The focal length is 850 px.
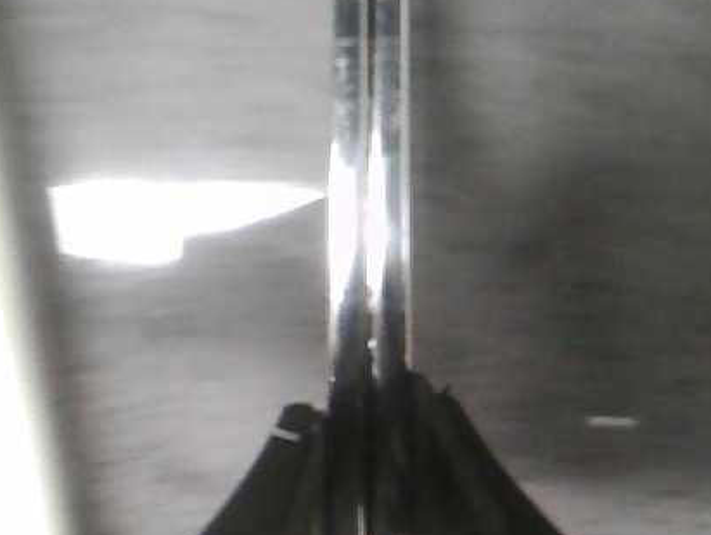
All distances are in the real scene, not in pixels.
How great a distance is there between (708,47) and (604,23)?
1.5 centimetres

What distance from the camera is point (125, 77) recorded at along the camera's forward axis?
13.3cm

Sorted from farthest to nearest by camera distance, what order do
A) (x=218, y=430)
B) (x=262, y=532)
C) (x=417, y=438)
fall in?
(x=218, y=430) → (x=417, y=438) → (x=262, y=532)

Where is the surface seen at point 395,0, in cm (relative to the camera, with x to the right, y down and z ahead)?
(0.5, -3.2, 10.2)

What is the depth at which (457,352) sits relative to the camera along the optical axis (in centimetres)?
14.1

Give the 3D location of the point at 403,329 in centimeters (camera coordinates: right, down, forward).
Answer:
(0.6, 0.8, 10.8)

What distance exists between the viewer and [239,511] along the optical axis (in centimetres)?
8.6

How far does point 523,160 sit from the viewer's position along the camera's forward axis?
13.1 centimetres

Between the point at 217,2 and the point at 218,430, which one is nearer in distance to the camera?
the point at 217,2

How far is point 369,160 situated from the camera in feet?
0.35

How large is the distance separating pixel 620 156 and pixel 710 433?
48 millimetres

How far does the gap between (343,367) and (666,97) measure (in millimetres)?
63

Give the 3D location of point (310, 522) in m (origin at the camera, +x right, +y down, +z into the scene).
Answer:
(-0.005, 0.026, 0.087)

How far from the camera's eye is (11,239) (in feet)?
0.47

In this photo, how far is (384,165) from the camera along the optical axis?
0.346 ft

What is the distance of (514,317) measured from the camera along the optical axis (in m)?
0.14

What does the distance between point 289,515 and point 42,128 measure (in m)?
0.08

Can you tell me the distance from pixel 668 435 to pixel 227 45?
0.09 m

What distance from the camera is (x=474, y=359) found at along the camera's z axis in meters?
0.14

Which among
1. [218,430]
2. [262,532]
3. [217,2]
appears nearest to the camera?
[262,532]

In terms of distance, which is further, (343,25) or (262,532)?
(343,25)

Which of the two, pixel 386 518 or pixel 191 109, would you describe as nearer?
pixel 386 518

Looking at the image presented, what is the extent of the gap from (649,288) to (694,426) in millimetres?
25
